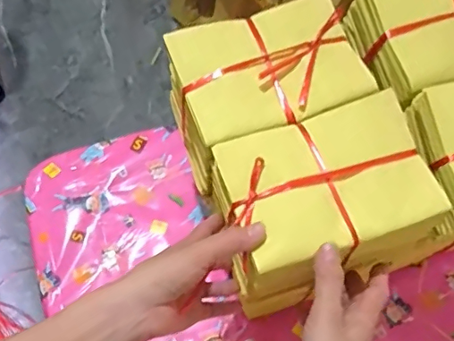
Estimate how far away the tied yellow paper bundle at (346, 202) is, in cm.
46.5
